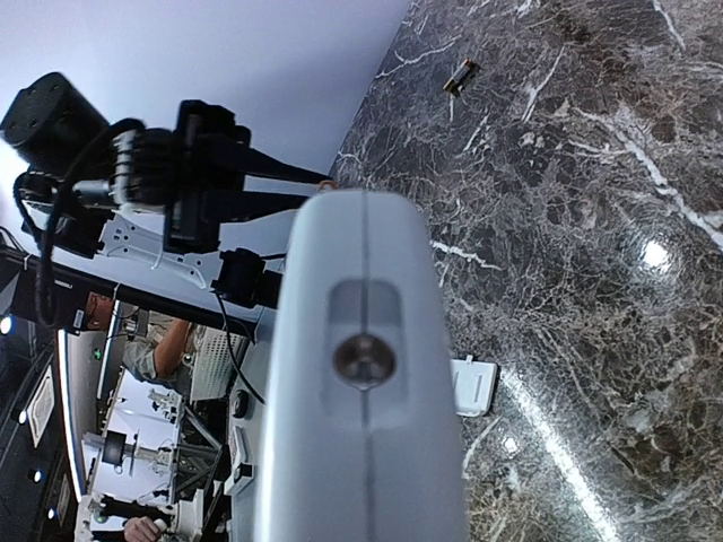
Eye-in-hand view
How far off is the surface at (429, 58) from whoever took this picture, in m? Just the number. 0.449
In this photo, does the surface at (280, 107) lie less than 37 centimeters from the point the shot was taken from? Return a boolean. False
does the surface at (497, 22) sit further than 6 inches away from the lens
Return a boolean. True
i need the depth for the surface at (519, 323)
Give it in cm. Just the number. 21.8
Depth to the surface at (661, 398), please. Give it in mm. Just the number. 123
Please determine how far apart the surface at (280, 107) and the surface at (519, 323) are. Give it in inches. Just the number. 25.0
